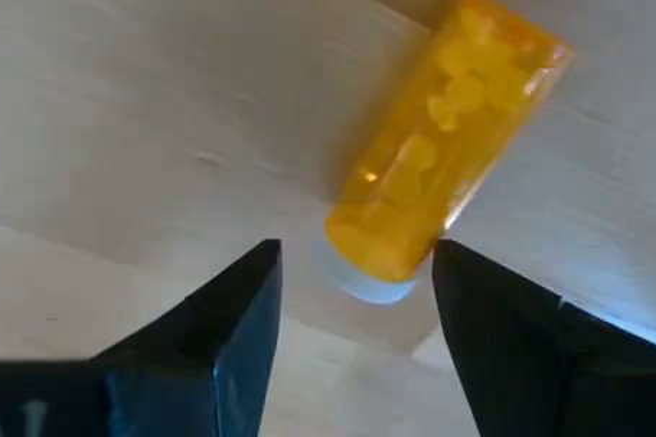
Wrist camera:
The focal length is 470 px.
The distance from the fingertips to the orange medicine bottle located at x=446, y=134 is 3.4 centimetres.
